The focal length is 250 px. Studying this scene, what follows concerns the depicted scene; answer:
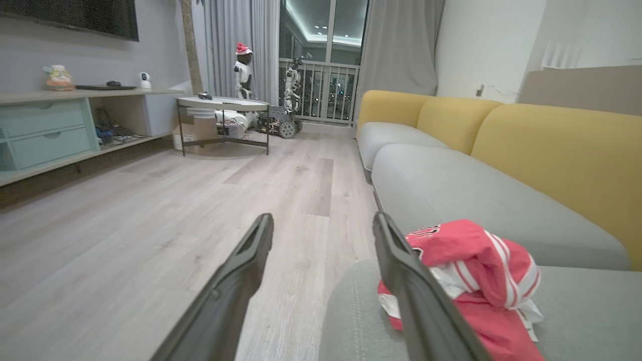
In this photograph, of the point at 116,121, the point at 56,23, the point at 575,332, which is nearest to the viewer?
the point at 575,332

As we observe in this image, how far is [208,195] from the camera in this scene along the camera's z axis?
1.511m

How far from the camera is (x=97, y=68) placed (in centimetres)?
183.0

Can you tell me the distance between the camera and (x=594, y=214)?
30.97 inches

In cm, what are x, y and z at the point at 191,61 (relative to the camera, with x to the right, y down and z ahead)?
(-135.0, -125.5, 260.2)

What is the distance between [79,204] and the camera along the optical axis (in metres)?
1.282

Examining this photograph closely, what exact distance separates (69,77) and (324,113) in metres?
3.007

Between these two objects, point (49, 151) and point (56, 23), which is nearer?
point (49, 151)

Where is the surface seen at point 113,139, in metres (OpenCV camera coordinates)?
(-1.508, -0.306, 1.795)

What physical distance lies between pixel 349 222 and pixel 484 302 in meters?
1.062

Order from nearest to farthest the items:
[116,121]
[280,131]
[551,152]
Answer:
[551,152]
[116,121]
[280,131]

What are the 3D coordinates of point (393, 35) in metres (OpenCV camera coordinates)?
(0.950, -1.897, 3.250)

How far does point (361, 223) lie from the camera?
1345 millimetres

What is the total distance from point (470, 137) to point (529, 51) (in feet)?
2.322

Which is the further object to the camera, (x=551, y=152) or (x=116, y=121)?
(x=116, y=121)

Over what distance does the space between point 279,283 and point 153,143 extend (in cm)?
232.8

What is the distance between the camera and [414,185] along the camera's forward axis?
974mm

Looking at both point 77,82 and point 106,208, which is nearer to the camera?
point 106,208

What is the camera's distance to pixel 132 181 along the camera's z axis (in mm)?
1607

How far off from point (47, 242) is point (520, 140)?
2.147m

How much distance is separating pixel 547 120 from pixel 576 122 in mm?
142

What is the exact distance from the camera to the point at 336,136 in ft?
12.074

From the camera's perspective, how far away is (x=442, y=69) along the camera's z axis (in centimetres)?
305.7
